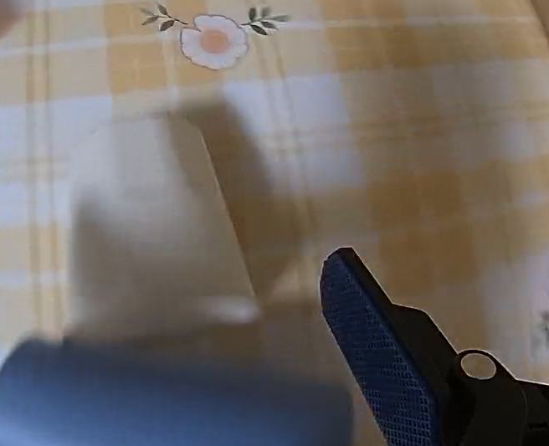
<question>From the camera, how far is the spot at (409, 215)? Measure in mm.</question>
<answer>That's 226 mm.</answer>
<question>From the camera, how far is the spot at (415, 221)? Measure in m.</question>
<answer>The camera is 0.226 m from the spot at (415, 221).</answer>
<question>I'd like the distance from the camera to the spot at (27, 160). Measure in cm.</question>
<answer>The camera is 19.5 cm from the spot at (27, 160).</answer>
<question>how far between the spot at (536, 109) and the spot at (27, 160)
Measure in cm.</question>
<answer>My estimate is 25.8 cm.</answer>
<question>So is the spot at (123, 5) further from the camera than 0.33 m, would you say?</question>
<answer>Nope</answer>
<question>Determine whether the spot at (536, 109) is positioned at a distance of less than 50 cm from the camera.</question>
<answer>Yep</answer>
